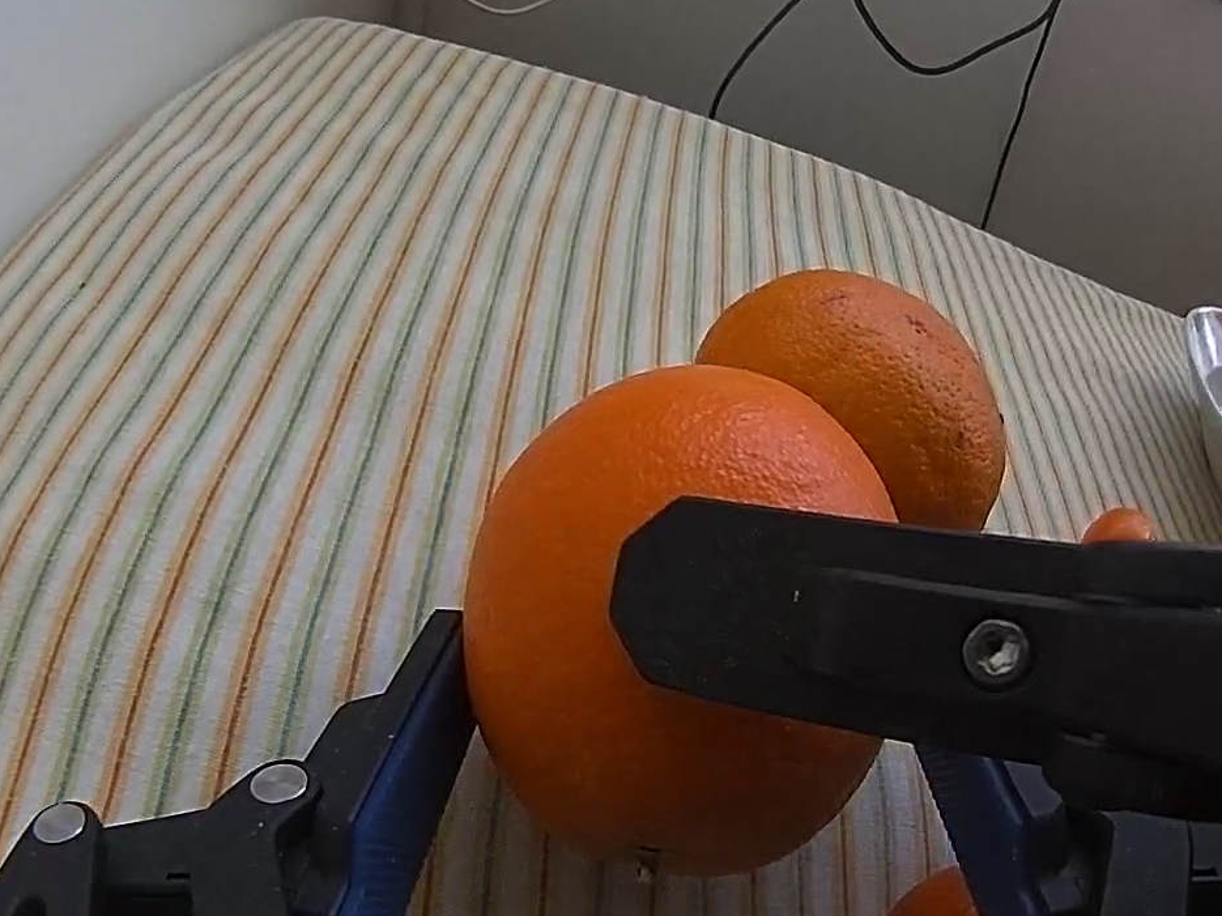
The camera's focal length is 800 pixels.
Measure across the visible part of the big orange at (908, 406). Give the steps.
True size ~ 6.4 cm
Edges: (758, 288), (1001, 479)
Size in pixels = sqrt((1001 - 758)**2 + (479 - 288)**2) = 309 px
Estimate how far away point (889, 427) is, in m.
0.144
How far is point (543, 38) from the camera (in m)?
0.461
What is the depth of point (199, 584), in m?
0.123
